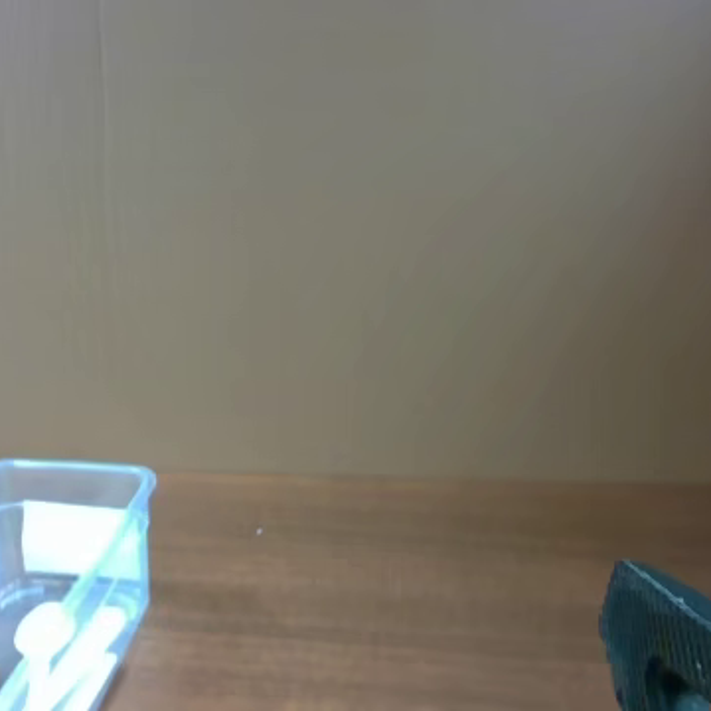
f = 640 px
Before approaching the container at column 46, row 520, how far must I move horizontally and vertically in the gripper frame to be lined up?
left: 183 millimeters, down: 235 millimeters

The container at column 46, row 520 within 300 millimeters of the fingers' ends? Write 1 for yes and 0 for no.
0

